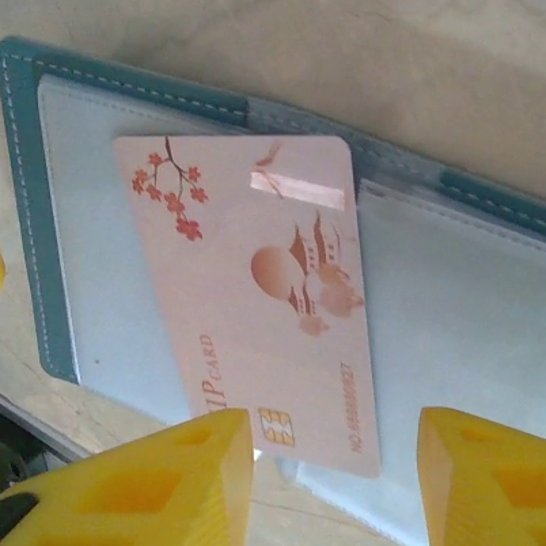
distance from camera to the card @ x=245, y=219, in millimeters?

Estimated at 109 millimeters.

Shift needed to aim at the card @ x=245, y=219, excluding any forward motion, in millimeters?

18 millimeters left and 27 millimeters up should do it.

